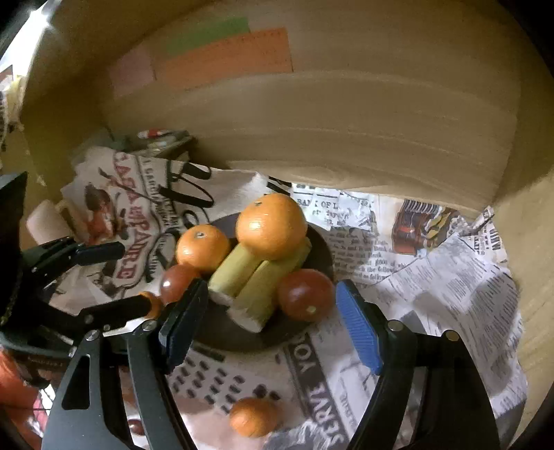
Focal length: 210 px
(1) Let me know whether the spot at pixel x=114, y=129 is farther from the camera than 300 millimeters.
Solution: Yes.
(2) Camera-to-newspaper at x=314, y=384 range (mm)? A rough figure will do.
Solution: About 149 millimeters.
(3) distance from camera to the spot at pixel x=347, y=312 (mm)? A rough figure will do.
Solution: About 97 millimeters.
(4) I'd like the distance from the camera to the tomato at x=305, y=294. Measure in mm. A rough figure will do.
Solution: About 165 millimeters.
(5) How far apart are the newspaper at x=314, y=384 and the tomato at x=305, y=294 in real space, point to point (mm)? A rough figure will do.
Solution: About 86 millimeters.
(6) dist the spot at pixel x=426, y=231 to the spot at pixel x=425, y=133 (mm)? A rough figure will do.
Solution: About 143 millimeters.
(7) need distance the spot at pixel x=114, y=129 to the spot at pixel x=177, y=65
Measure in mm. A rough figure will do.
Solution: About 268 millimeters.
